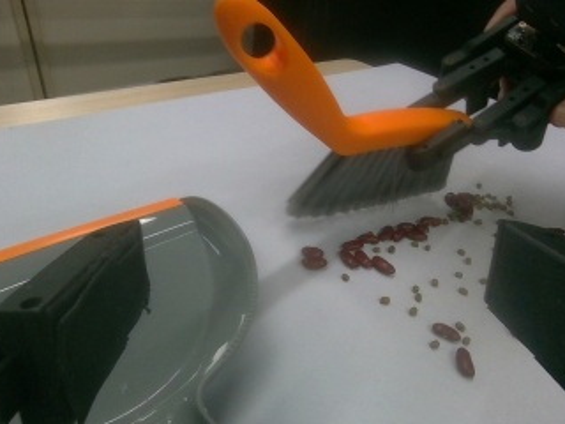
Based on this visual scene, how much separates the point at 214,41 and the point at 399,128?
1556mm

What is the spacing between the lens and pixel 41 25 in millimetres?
1189

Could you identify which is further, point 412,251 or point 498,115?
point 412,251

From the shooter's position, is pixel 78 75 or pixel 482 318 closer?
pixel 482 318

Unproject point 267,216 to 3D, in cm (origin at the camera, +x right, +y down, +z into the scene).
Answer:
(-1.1, 0.3, 27.9)

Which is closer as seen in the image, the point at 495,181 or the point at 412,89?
the point at 495,181

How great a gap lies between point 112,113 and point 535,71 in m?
0.350

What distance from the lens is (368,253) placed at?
0.261 metres

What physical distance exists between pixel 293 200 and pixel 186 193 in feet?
0.273

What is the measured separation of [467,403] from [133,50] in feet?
5.075

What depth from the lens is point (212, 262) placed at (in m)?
0.230

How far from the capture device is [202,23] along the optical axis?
4.990 feet

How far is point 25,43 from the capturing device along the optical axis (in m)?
1.175

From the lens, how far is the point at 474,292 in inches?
9.68

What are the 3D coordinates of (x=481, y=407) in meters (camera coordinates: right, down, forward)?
(0.095, 0.094, 0.184)

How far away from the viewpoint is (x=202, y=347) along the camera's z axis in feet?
0.613

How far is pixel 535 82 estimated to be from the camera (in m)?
0.233

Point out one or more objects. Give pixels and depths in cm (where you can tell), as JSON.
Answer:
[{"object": "hand brush", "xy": [362, 133], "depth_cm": 22.0}, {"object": "orange lip", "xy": [122, 219]}]
